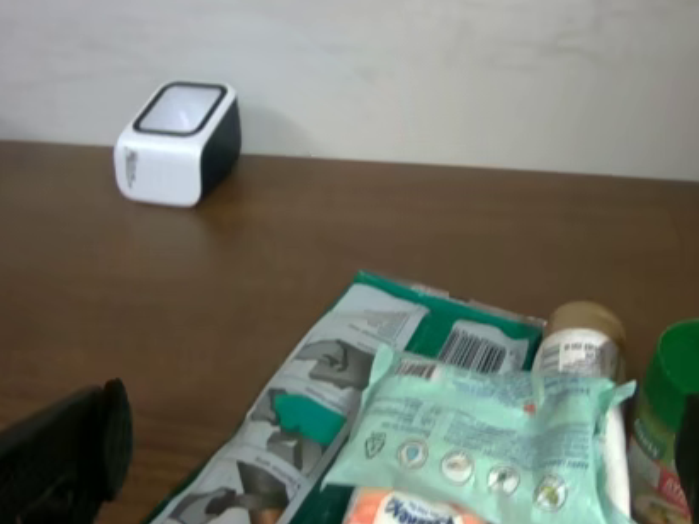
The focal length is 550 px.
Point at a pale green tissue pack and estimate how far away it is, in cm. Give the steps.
Location: (471, 439)
Edges: (356, 423), (601, 459)
Size in the image = √((601 - 356)² + (459 - 423)²) = 248 px
True size ≈ 10.2 cm
Depth = focal length × true size / size in the image = 550 × 10.2 / 248 = 22.6 cm
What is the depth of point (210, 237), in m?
0.481
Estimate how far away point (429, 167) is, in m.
0.624
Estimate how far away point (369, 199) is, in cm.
54.9
